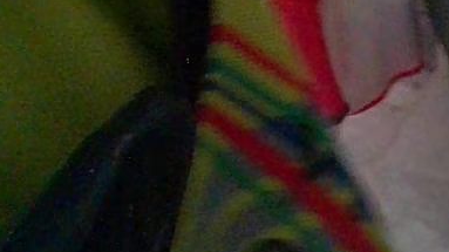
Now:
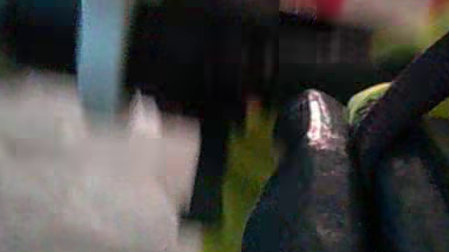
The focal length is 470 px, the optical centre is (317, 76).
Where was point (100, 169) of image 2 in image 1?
hidden
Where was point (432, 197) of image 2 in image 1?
on the gripper
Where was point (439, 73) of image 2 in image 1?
moved
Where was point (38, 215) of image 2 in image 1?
out of view
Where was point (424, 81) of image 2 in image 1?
moved
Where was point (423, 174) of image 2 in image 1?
on the gripper
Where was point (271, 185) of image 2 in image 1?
on the gripper
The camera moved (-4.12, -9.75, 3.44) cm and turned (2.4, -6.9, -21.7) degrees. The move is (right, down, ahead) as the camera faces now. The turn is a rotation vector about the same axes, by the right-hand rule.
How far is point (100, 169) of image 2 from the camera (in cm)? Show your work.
Same point in image 1: hidden, so can't triangulate
Depth ≈ 96.3 cm
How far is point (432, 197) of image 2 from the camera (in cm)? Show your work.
Same point in image 1: it moves with the camera, so can't triangulate
Depth ≈ 6.1 cm
